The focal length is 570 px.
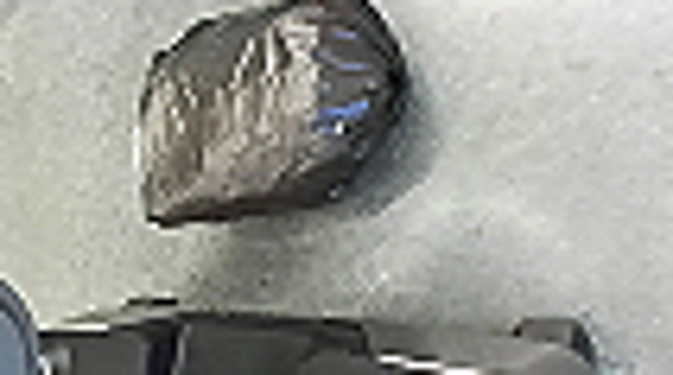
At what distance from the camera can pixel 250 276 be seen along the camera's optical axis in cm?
86.3

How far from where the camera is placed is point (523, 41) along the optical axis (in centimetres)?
72.5

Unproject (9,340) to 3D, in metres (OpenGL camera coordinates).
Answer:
(-0.174, -0.081, -0.292)

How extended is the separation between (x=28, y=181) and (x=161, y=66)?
0.582 m

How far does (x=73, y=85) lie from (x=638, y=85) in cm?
96.7

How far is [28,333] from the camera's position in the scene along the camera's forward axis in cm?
30.0

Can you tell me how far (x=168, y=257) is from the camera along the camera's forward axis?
0.948 metres

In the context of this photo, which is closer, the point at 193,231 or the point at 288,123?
the point at 288,123

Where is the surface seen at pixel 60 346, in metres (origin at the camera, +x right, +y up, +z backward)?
(-0.335, -0.193, -0.669)

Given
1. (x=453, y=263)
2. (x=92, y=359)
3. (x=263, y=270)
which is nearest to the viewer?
(x=92, y=359)

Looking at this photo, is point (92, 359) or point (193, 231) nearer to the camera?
point (92, 359)

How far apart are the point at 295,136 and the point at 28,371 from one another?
39.9cm

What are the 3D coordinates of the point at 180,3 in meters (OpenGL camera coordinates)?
(-0.268, 0.317, -0.995)

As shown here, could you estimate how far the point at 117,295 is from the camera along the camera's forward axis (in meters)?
1.001

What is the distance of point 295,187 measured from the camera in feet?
2.216

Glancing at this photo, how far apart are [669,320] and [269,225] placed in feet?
1.708

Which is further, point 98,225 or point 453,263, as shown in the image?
point 98,225

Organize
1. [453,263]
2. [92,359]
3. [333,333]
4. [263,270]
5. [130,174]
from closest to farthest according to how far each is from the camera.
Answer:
[333,333]
[92,359]
[453,263]
[263,270]
[130,174]

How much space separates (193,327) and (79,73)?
69.0 centimetres

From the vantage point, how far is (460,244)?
0.726 m

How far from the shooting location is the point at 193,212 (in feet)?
2.355

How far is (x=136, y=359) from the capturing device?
2.007 ft

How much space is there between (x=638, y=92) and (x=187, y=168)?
0.528m
